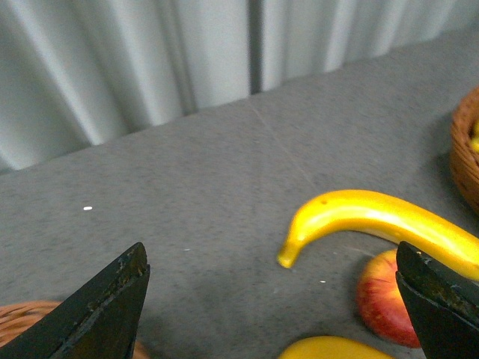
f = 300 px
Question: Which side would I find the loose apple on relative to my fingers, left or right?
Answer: Right.

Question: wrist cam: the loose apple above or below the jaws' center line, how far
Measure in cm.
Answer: 10.8 centimeters down.

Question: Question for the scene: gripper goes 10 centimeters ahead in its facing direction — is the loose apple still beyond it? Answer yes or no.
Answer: No.

